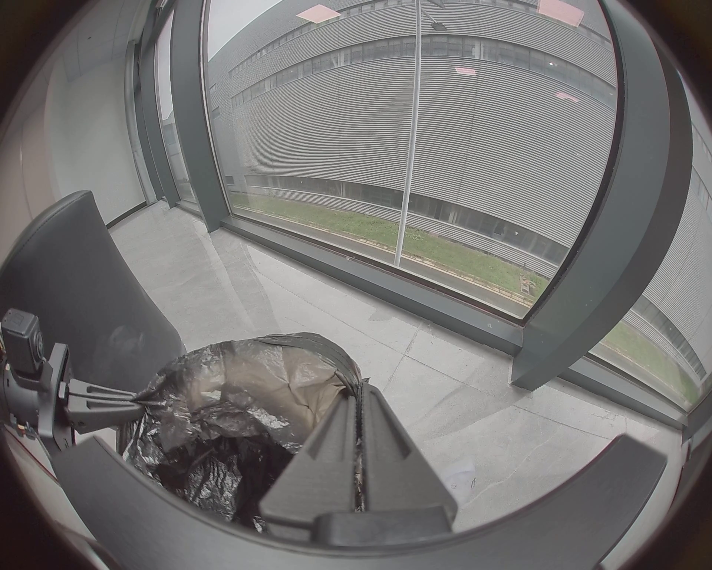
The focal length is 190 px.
Prompt: The surface at (368, 222) or the surface at (397, 406), which one's closer?
Response: The surface at (397, 406)

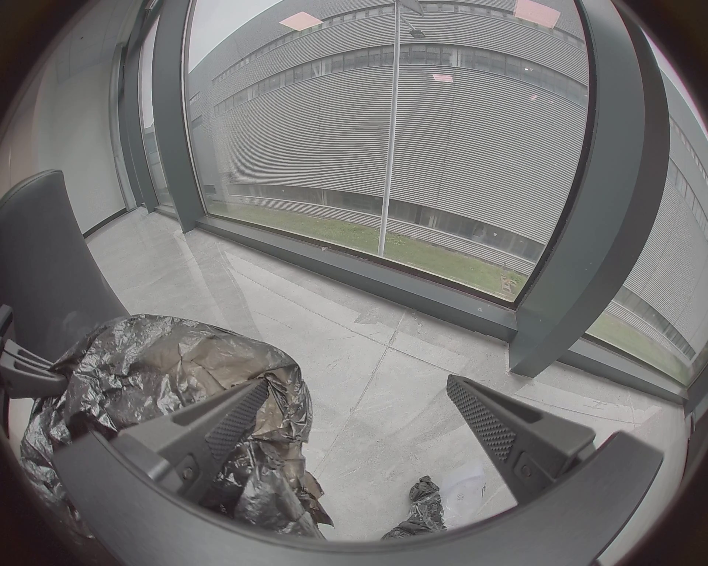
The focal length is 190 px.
Prompt: The surface at (207, 254) or the surface at (330, 202), which one's closer?
Response: The surface at (330, 202)

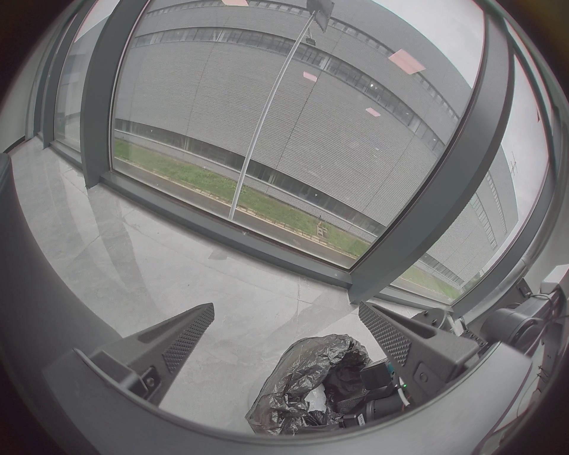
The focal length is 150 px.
Prompt: The surface at (345, 97) or the surface at (372, 140), which one's closer?
Response: The surface at (345, 97)

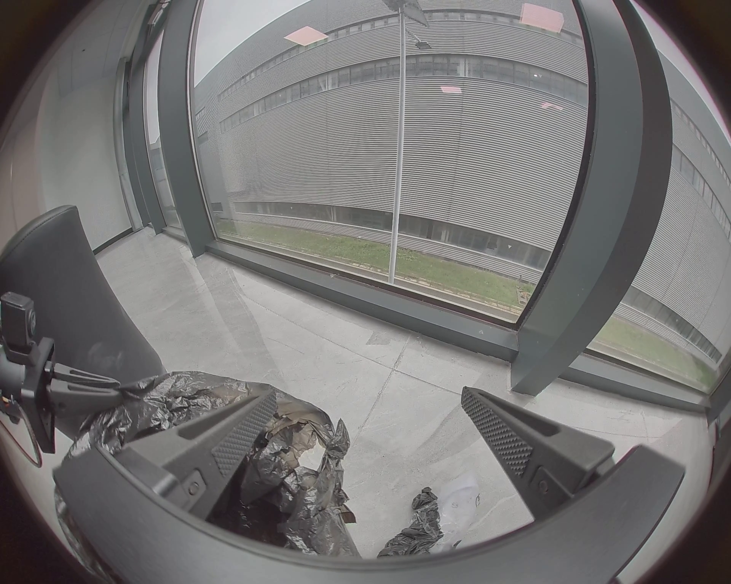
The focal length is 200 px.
Prompt: The surface at (370, 436) or the surface at (233, 175), which one's closer?
Response: The surface at (370, 436)

